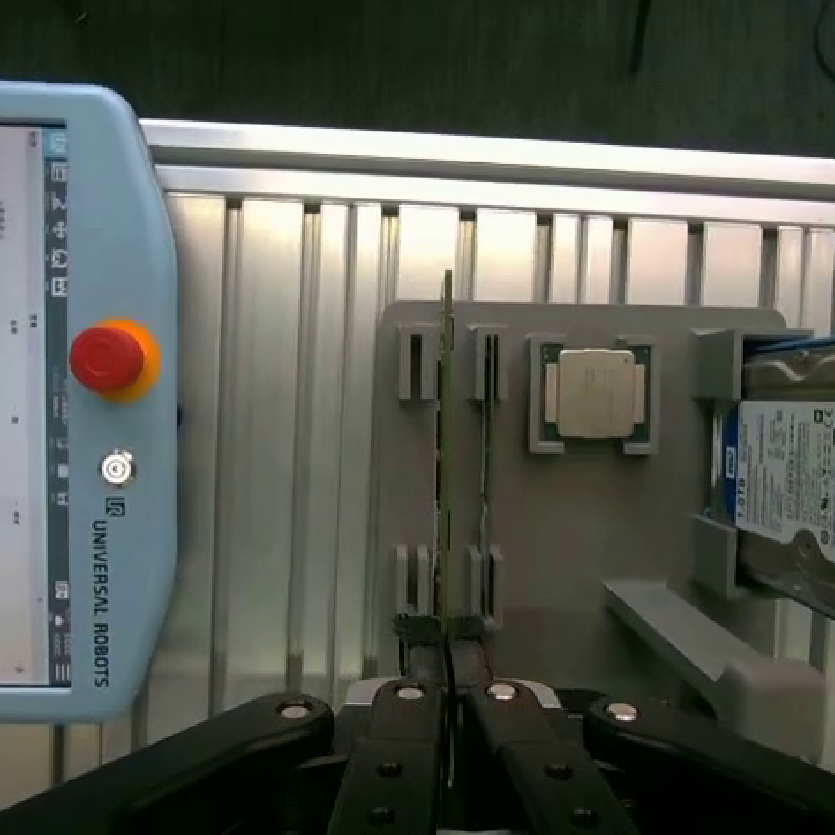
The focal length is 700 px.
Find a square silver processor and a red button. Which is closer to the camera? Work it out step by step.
Square silver processor: at (595, 380), depth ≈ 34.0 cm
Red button: at (105, 359), depth ≈ 29.6 cm
Compare the depths: 29.6 < 34.0
Closer to the camera: red button
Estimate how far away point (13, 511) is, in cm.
32.3
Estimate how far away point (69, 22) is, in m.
1.166
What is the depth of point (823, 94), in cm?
123.4
